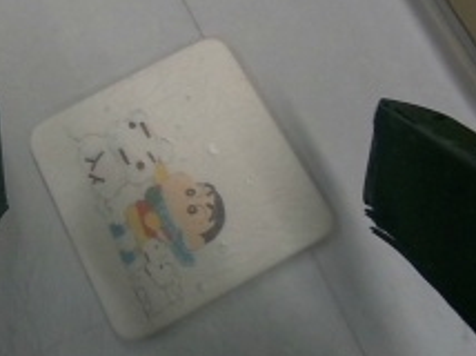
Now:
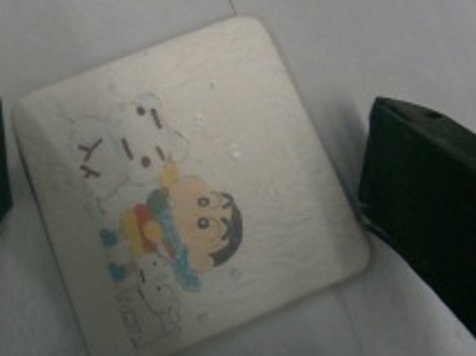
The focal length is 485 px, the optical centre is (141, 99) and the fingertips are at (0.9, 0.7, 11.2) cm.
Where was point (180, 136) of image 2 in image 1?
[166, 141]
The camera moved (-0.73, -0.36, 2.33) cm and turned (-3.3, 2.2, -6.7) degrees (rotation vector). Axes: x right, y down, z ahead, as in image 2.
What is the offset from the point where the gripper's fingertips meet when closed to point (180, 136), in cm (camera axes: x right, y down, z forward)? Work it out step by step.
In image 1: (166, 141)
Lens distortion: small
Without the rotation = (166, 141) rotated by (3.3, -2.2, 6.7) degrees = (144, 115)
Disparity in x = 144 − 180 = -36 px
Pixels from centre = 144 − 141 = 3 px
Depth = (focal length × move right − pixels from centre × move ahead) ÷ disparity = (485 × (-0.73) − 3 × 2.33) ÷ (-36) = (-354.05 − 6.99) ÷ (-36) = -361.04 ÷ (-36) = 10.0 cm
Right of the camera = (x − centre x) × depth ÷ focal length = (180 − 141) × 10.0 ÷ 485 = 0.8 cm
Down from the camera = (y − centre y) × depth ÷ focal length = (136 − 99) × 10.0 ÷ 485 = 0.8 cm
Offset = (right, down, depth) − fingertips = (0.8, 0.8, 10.0) − (0.9, 0.7, 11.2) = (-0.1, 0.1, -1.2) cm
Would closing now pinch that exact spot? yes
